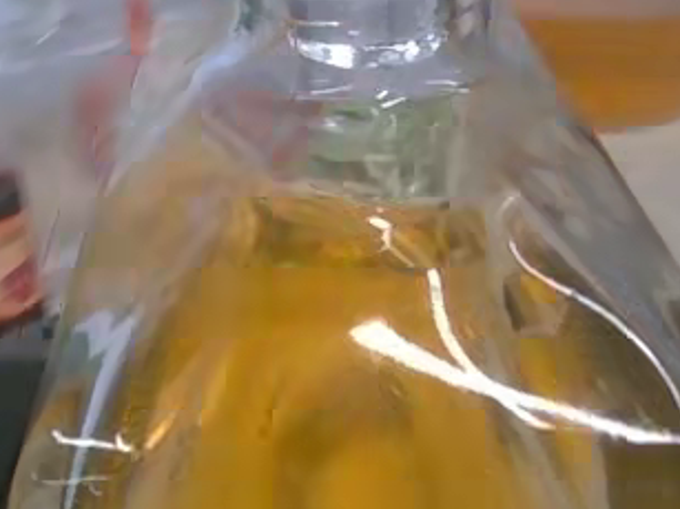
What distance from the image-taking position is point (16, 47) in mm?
308

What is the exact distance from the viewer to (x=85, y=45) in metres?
0.30

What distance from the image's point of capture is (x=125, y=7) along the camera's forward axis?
29.5cm

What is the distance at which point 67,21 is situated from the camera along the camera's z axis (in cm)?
31.0

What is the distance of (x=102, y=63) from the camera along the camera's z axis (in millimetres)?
300

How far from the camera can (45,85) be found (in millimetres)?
301

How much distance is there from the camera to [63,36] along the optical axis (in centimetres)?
30.1
